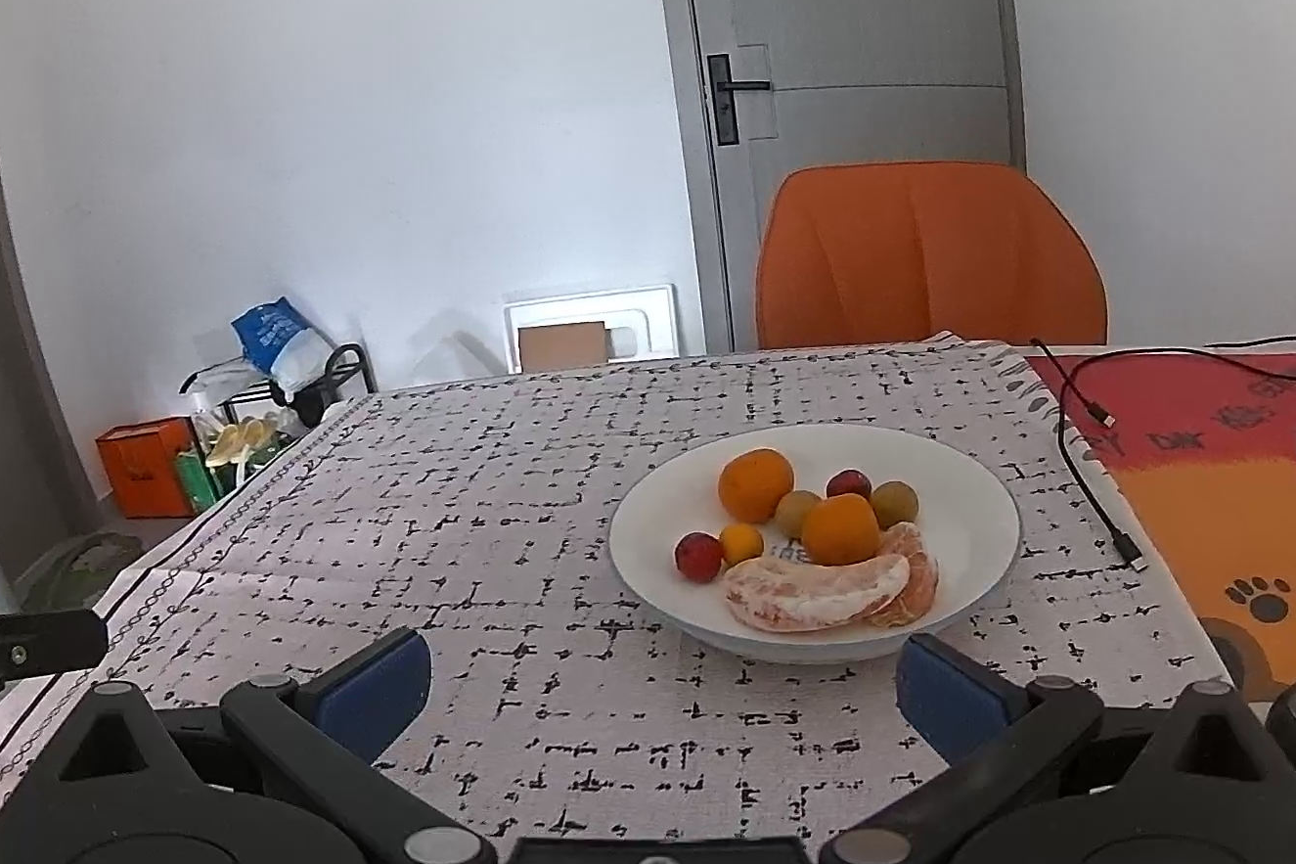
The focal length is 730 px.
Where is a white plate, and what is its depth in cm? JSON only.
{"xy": [967, 520], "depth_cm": 35.4}
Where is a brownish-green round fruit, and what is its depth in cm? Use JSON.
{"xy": [896, 502], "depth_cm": 37.7}
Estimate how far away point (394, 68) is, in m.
1.67
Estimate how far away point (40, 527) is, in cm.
203.2
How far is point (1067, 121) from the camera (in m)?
1.31
